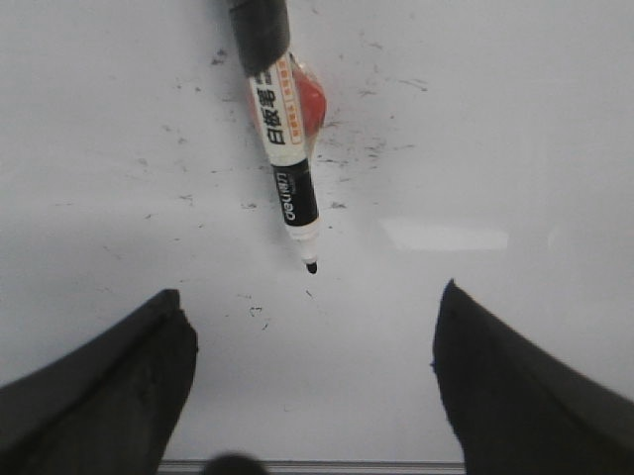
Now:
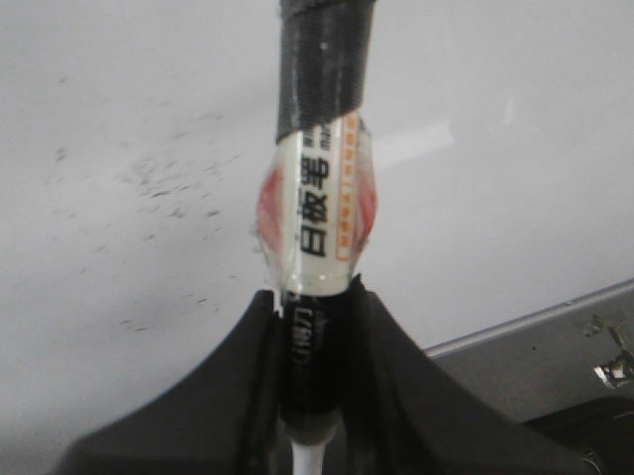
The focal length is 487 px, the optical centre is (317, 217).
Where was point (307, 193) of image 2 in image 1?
moved
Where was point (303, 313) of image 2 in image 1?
moved
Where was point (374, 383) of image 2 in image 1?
on the gripper
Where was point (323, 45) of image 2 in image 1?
moved
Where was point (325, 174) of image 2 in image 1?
moved
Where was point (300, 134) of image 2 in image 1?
moved
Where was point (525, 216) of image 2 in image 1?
out of view
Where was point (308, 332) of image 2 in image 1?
moved
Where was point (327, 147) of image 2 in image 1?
moved
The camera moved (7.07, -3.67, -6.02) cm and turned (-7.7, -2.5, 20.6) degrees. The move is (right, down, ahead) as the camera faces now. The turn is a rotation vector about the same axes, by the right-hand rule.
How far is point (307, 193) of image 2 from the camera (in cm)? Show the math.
In image 1: it moved, so can't triangulate
Depth by eye ~ 9.8 cm
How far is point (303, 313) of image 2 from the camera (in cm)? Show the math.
In image 1: it moved, so can't triangulate
Depth by eye ~ 10.2 cm
